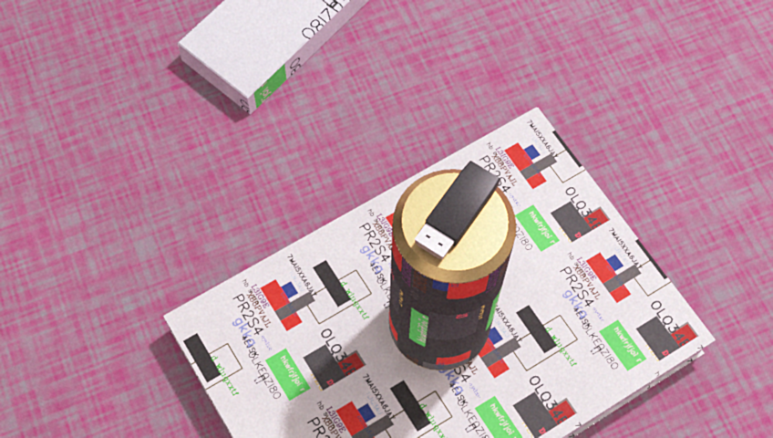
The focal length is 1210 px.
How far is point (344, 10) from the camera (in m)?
0.722
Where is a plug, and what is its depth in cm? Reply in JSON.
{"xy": [457, 210], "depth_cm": 50.4}
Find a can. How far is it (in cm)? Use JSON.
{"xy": [451, 286], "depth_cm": 50.8}
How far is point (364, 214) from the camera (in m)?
0.659
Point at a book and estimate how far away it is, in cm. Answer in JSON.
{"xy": [534, 361], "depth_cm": 62.6}
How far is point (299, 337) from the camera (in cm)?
63.0
